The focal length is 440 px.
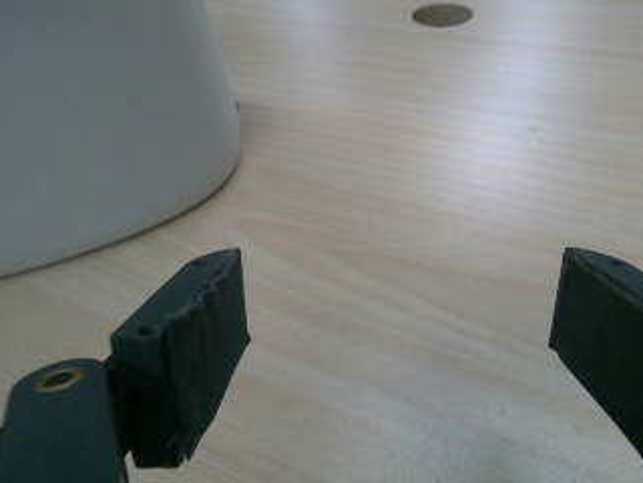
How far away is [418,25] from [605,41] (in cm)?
13.5

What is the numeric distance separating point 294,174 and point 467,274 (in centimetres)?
10.6

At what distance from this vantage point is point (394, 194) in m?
0.212

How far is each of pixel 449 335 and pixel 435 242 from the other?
0.150 feet

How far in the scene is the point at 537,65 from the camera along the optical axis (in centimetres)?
27.6

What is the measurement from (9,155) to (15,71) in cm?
3.3

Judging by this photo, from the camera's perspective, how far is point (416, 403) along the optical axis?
0.470 ft

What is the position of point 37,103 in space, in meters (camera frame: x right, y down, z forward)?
(-0.099, -0.048, 0.161)

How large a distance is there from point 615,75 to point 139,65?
10.62 inches

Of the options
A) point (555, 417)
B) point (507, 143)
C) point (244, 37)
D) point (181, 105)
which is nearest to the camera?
point (555, 417)

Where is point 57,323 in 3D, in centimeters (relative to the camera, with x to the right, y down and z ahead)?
(-10.8, 3.4, 18.9)

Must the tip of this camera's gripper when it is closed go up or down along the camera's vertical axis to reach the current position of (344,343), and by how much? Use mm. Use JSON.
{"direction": "down", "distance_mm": 31}

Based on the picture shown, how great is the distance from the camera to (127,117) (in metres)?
0.179

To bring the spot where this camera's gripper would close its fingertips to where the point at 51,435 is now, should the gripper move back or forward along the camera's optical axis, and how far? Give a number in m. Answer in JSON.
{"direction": "back", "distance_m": 0.058}

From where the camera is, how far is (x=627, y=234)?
0.176 m

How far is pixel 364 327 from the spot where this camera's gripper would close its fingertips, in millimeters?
60

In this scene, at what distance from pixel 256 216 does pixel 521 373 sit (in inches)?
5.33

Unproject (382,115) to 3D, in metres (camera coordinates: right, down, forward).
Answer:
(0.037, -0.075, 0.258)

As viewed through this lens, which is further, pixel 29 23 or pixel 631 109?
pixel 631 109

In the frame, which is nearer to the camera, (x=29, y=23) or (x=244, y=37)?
(x=29, y=23)

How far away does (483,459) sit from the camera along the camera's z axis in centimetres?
12.9

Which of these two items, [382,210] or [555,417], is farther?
[382,210]

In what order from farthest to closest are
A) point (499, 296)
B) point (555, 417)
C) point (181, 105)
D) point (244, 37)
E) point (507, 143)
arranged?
point (244, 37)
point (507, 143)
point (181, 105)
point (499, 296)
point (555, 417)

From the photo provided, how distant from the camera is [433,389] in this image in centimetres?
14.5

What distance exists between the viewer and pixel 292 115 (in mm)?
271

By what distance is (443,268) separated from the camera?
17.8cm

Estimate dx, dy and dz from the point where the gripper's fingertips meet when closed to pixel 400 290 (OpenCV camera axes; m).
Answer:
(0.014, 0.013, 0.063)
